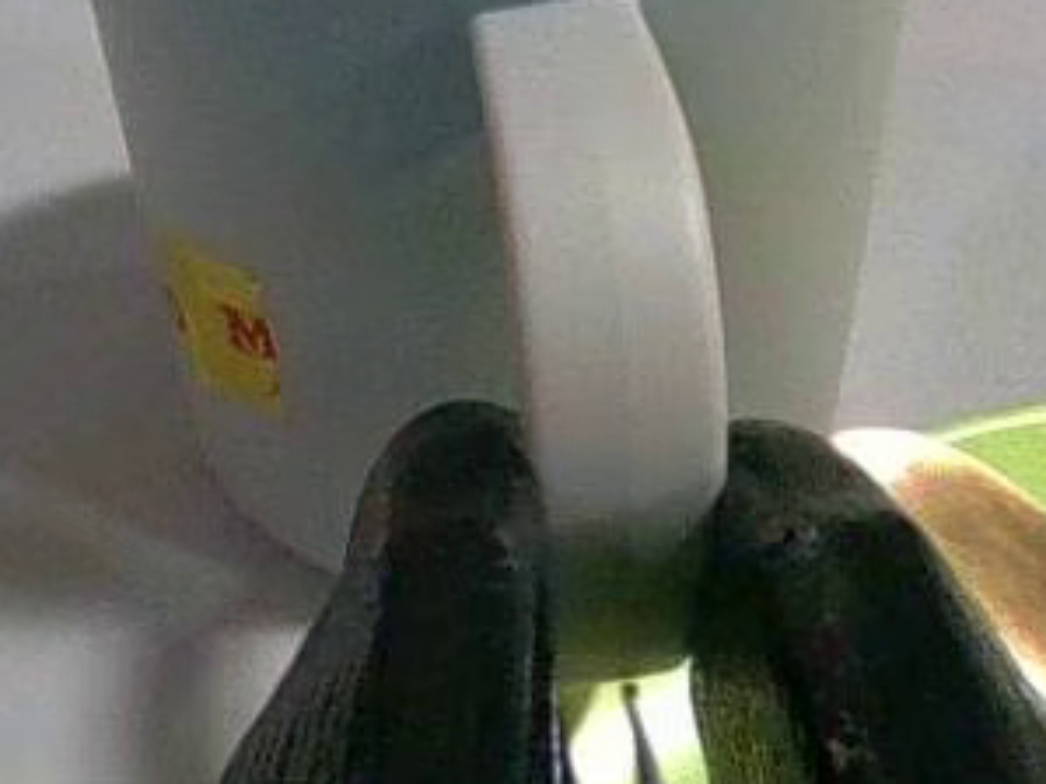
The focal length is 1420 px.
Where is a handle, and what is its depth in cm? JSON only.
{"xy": [617, 295], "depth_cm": 8.4}
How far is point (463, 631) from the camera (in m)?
0.070
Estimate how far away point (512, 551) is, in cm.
7.6
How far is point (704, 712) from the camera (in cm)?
8.9
